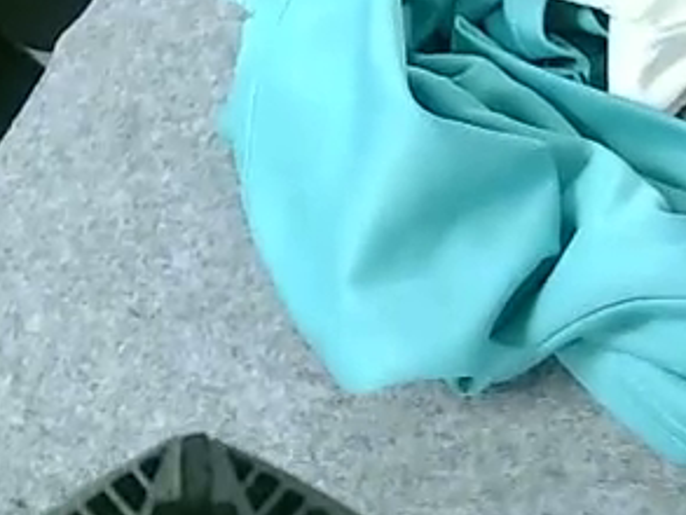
The teal shirt at (506, 211): more than 10 cm from the lens or not? Yes
How far off is the spot at (230, 52) from whoever took this picture? Tell me briefly. 42.9 cm or so.
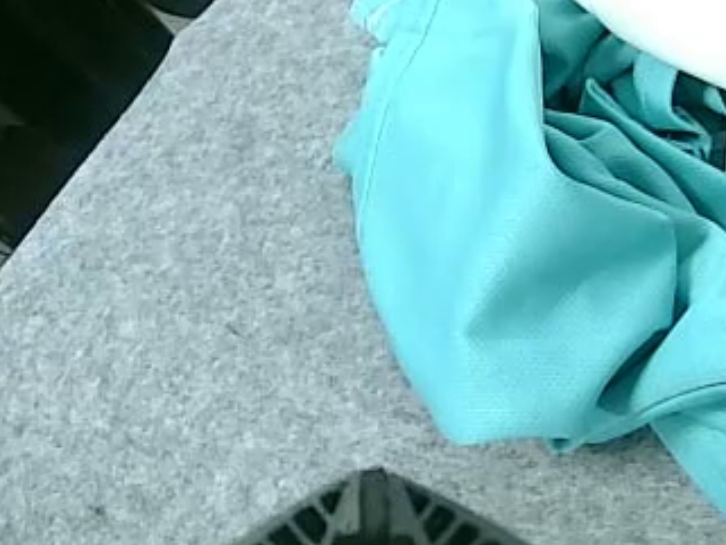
The spot at (132, 231): more than 97 cm from the lens or not? No
How far off is the spot at (310, 14) from whoever took this picture? Tell me briefly. 45.9 cm or so.
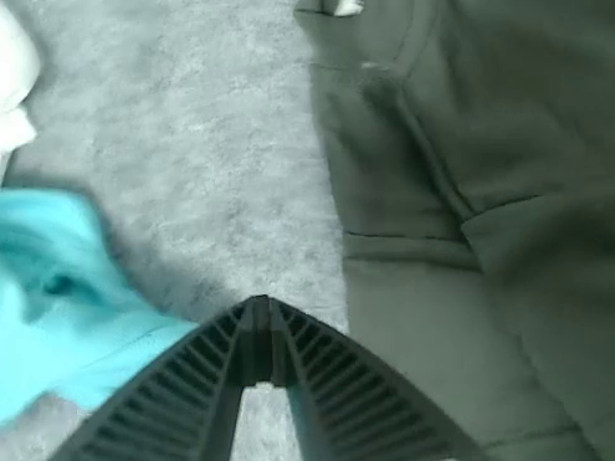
The teal shirt at (8, 288): more than 33 cm from the lens or not? No
How far off is the olive shirt at (529, 164) from whoever took this picture? Tell me briefly. 18.6 cm or so.
